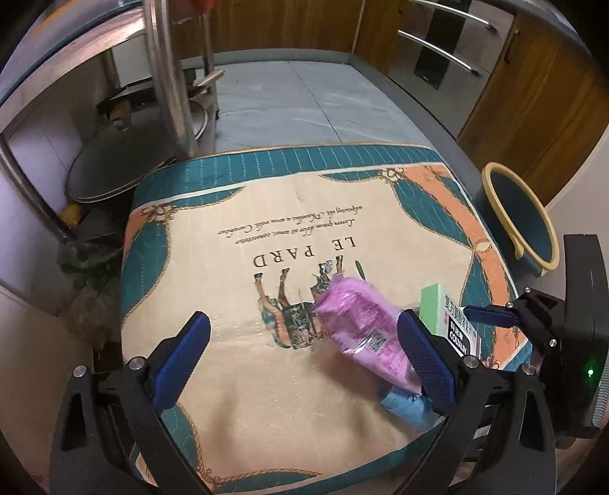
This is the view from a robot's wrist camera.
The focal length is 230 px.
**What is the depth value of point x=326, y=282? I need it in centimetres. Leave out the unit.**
22.8

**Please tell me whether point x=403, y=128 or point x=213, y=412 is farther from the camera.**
point x=403, y=128

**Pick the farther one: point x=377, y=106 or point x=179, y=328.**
point x=377, y=106

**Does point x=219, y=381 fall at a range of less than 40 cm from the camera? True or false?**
True

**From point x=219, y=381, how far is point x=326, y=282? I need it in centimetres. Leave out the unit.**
13.8

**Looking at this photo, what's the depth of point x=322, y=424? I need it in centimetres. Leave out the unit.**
15.9

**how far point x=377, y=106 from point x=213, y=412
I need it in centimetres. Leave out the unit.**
119.2

